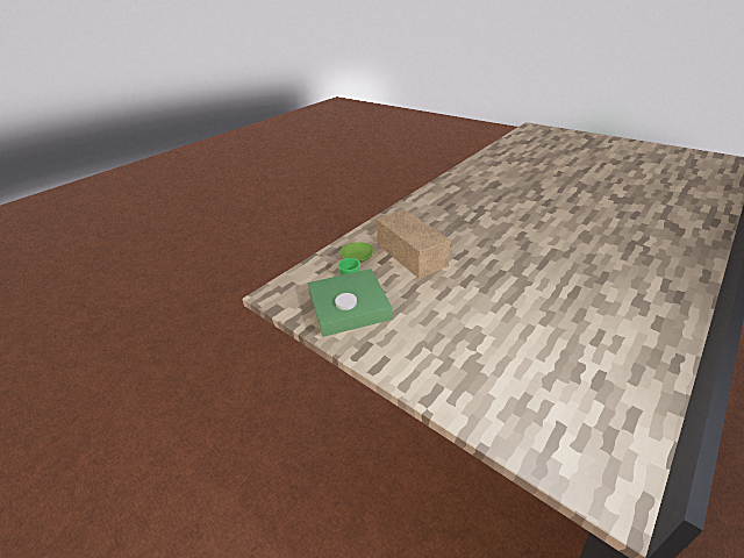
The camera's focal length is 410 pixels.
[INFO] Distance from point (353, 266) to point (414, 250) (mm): 187 mm
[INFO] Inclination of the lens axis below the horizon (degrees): 37°
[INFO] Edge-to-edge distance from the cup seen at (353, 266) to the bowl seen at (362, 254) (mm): 16 mm
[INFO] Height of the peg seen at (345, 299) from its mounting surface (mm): 11 mm
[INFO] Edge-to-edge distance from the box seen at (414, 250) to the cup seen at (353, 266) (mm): 126 mm
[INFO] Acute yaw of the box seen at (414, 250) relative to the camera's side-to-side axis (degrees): 59°
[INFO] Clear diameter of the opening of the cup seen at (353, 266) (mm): 55 mm
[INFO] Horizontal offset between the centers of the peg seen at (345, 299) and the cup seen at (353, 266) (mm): 165 mm
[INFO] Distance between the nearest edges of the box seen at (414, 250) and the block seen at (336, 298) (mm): 113 mm
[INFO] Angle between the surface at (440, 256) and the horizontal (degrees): 90°
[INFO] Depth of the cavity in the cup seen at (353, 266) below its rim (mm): 44 mm
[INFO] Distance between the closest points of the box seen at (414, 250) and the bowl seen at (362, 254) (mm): 40 mm
